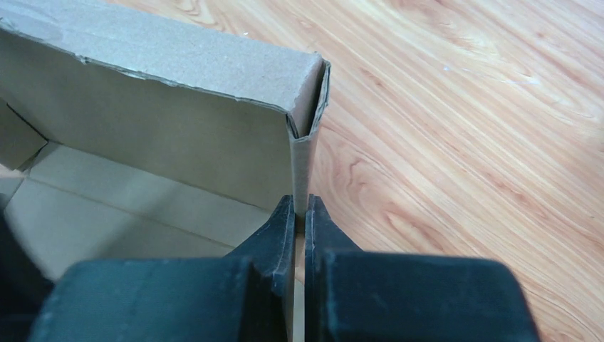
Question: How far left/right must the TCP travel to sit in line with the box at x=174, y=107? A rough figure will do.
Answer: Left: 2 in

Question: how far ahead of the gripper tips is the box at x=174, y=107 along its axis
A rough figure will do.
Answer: 1 in

